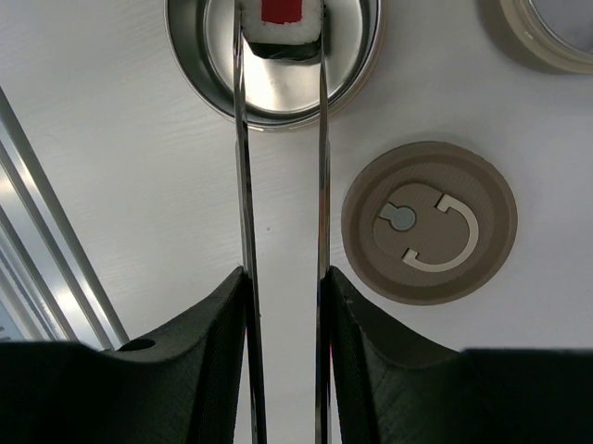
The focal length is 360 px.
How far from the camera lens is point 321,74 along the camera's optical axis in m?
0.218

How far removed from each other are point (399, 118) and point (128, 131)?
0.191 metres

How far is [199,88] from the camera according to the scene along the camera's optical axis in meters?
0.202

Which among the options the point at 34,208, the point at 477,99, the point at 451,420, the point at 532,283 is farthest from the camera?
the point at 34,208

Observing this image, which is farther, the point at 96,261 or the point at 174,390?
the point at 96,261

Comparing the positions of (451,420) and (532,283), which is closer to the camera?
(451,420)

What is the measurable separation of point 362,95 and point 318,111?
0.115ft

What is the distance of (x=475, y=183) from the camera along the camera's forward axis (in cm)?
23.6

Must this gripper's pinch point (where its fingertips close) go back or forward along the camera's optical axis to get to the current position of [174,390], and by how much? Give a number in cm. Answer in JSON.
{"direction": "back", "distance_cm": 9.5}

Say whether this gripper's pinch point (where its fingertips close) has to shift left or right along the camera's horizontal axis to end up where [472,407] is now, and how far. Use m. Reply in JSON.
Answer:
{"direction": "right", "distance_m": 0.022}

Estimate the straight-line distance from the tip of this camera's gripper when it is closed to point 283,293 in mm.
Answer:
147

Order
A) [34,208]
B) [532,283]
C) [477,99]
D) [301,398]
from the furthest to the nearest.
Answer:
1. [301,398]
2. [34,208]
3. [532,283]
4. [477,99]

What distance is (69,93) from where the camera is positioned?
0.256m

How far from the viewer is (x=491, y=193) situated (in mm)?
236

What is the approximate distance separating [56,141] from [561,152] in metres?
0.355

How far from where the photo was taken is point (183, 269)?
0.964 feet

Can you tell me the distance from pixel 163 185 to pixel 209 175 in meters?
0.038

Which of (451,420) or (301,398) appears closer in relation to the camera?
(451,420)

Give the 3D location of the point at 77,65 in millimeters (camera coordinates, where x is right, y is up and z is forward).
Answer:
(-152, 111, 249)

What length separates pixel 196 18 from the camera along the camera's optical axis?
0.214 meters

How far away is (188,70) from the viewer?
0.197 meters

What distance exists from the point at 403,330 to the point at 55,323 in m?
0.350

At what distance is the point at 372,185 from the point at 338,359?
0.151 metres

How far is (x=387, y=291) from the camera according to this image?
0.868ft

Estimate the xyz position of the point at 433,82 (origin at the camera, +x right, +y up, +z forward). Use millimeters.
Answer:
(87, 91, 230)

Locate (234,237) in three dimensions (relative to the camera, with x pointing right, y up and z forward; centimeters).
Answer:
(-4.7, -0.9, 28.0)

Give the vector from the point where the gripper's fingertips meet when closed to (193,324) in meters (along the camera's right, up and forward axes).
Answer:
(-0.021, -0.004, -0.062)
